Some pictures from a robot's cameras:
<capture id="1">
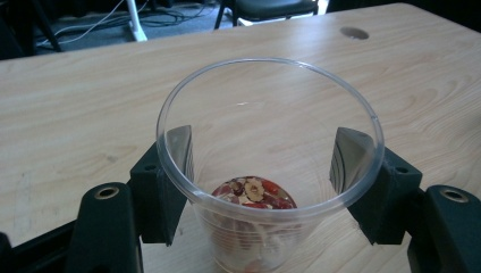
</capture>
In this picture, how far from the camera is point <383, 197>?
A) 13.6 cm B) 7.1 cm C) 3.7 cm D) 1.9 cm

B) 7.1 cm

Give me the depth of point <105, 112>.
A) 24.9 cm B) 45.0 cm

A) 24.9 cm

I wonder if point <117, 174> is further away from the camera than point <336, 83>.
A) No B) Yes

B) Yes

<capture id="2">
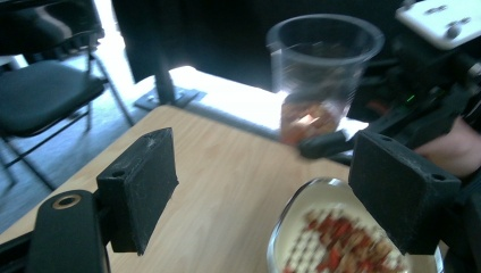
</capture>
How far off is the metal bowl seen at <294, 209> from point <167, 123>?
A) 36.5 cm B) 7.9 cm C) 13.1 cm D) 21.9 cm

A) 36.5 cm

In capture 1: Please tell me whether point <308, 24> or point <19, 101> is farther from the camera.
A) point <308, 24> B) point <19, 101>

A) point <308, 24>

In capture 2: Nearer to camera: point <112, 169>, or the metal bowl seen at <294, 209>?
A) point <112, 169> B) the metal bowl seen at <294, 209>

A) point <112, 169>

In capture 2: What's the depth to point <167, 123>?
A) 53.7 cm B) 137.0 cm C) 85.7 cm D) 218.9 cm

A) 53.7 cm

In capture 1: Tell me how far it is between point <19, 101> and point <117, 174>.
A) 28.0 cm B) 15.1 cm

B) 15.1 cm

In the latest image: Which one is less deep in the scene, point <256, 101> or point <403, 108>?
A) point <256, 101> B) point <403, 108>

B) point <403, 108>

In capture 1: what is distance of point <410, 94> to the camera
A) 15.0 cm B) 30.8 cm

B) 30.8 cm

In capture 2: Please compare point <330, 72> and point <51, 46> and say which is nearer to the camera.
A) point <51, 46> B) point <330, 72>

B) point <330, 72>

